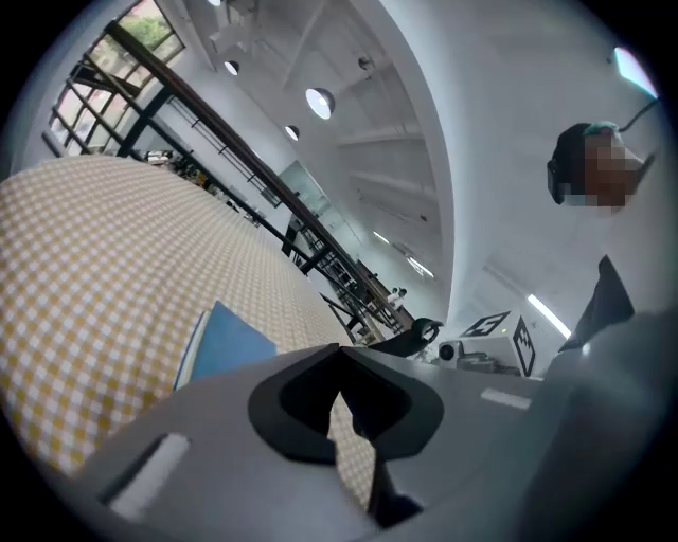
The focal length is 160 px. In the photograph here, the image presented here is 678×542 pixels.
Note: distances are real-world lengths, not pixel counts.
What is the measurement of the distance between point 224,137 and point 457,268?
348.7 centimetres

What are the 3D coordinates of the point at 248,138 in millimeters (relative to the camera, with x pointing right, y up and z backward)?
(-3396, 4894, -4507)

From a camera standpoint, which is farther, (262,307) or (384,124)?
(384,124)

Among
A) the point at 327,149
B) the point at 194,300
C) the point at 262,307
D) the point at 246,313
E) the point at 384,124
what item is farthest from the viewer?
the point at 327,149

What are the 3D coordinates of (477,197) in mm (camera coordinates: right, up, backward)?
(1936, 990, -1702)

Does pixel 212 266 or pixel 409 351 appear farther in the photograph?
pixel 409 351

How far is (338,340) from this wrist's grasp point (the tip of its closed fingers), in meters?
0.53

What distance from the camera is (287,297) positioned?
513mm

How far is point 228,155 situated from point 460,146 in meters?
7.12

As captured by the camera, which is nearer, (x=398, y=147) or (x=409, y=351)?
(x=409, y=351)

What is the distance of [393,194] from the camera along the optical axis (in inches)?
209.40

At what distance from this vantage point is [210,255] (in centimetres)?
32.6

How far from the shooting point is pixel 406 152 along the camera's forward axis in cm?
337.6

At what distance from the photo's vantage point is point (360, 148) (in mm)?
4698

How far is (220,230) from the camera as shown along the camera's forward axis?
1.428 feet

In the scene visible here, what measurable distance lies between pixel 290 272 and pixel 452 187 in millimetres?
1735

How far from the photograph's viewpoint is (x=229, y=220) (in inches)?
20.58

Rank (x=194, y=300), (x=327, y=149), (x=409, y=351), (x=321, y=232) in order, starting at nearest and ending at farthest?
(x=194, y=300), (x=409, y=351), (x=321, y=232), (x=327, y=149)

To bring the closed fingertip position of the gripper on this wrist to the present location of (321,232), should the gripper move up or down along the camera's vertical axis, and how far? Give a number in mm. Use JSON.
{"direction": "up", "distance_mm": 302}

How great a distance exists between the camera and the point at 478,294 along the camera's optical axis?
452.6 cm

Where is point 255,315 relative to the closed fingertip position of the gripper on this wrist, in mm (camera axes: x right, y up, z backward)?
(-196, -56, -220)

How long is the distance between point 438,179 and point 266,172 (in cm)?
162.7

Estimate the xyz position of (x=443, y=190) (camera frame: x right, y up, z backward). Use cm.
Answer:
(112.8, 84.4, -143.9)

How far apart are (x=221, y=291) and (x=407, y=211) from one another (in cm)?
615.2

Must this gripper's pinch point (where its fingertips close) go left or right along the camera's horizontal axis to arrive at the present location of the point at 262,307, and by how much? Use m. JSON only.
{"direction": "left", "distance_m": 0.200}

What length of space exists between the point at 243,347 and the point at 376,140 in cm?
538.4

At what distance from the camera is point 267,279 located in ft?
1.60
